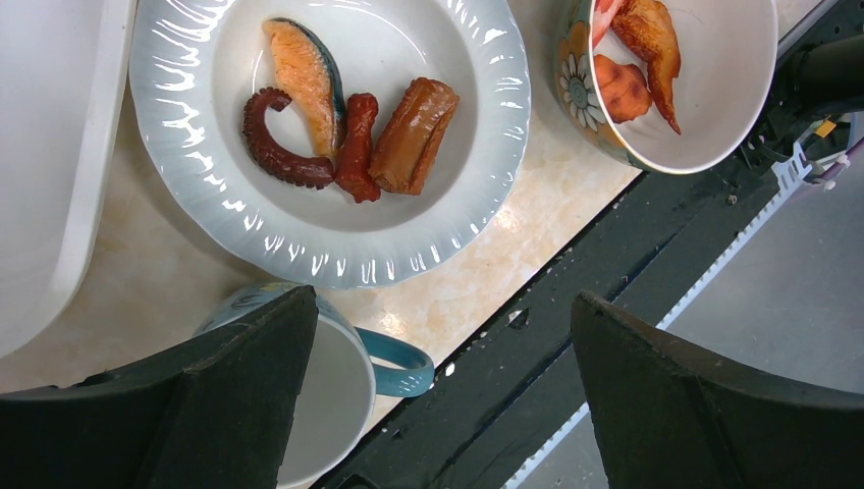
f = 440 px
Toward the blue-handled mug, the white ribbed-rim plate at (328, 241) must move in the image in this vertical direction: down.
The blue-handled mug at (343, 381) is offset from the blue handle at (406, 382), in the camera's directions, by 0.03m to the left, 0.01m up and 0.02m back.
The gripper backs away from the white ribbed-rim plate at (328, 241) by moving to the right.
